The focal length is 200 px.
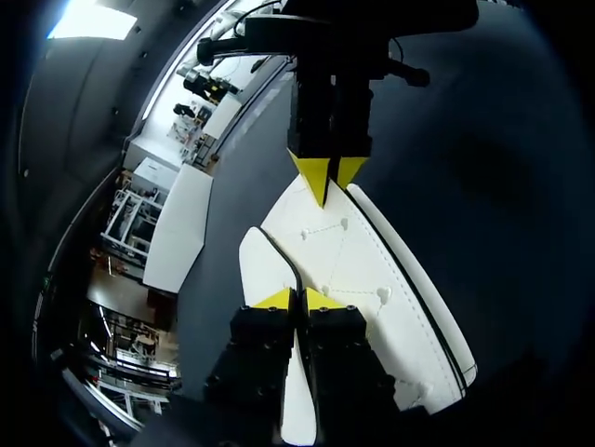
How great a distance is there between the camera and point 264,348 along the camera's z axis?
0.07 metres

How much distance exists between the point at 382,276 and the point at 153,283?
747 mm

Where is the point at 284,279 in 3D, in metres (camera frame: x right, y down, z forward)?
(-0.010, 0.044, 0.147)

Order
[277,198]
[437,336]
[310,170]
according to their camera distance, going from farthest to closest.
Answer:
[277,198] > [310,170] > [437,336]

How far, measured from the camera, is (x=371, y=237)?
108 millimetres

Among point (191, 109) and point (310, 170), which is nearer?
point (310, 170)

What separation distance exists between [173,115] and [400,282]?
6.15m

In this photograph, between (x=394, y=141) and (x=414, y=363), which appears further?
(x=394, y=141)

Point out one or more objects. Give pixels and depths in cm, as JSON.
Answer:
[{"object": "dark strap", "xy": [279, 253], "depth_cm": 16.2}]

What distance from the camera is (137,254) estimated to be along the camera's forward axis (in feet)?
7.25

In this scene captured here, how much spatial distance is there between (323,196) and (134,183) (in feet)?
17.20

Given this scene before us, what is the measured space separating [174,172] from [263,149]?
5.13 m

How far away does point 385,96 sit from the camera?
0.20 metres

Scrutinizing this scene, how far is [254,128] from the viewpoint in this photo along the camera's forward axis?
0.58 metres

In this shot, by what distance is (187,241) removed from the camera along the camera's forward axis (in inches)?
18.88

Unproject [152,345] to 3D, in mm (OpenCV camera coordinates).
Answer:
(-2967, 2532, 2578)

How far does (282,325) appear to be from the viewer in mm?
76

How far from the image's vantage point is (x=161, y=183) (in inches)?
149.26
